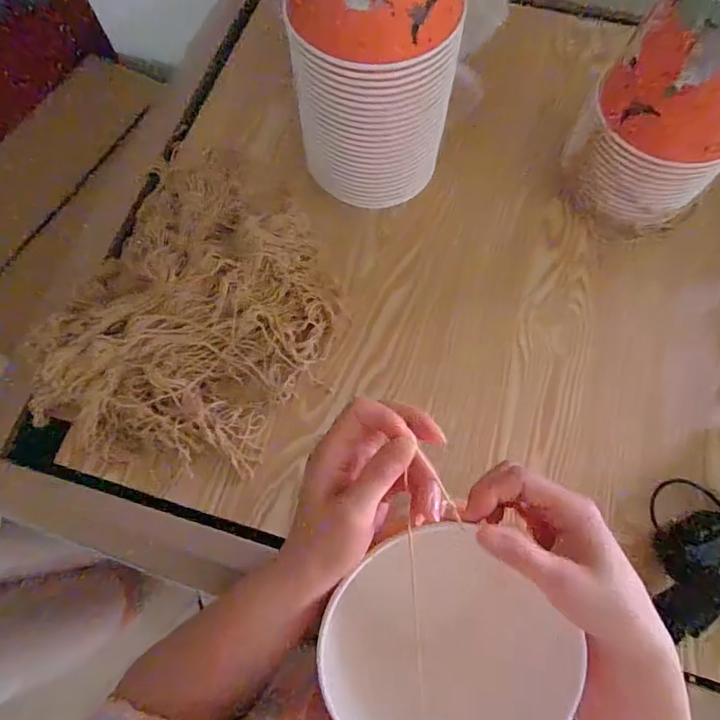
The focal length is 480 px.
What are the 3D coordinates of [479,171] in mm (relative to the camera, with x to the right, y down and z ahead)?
(154, -242, 614)

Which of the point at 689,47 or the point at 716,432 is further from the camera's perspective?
the point at 716,432

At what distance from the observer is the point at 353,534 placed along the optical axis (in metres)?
0.278

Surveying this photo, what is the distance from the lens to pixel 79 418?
1.568 feet

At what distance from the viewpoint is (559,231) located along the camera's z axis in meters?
0.570

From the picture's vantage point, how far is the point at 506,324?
53.8 centimetres

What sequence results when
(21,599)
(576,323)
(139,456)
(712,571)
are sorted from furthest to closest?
(21,599) > (576,323) > (139,456) > (712,571)

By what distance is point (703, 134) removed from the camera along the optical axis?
1.510ft

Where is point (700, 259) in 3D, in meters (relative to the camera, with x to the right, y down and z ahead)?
(0.403, -0.119, 0.566)

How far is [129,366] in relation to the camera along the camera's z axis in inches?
18.52

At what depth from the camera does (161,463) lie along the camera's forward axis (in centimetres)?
47.9

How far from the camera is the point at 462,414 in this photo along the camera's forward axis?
0.504m

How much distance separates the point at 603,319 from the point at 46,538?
83.0 centimetres

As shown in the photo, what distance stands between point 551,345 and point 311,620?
38.0cm

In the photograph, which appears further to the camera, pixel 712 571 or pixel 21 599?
pixel 21 599

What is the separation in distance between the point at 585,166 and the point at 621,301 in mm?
161

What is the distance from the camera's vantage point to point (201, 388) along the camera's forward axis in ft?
1.581

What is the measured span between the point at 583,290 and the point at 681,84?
0.687ft

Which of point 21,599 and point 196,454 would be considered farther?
point 21,599

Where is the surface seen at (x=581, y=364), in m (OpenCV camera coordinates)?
(0.243, 0.005, 0.522)

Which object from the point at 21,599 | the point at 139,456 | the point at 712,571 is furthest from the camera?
the point at 21,599

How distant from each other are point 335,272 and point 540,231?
0.830 feet

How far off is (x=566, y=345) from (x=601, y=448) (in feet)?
0.376
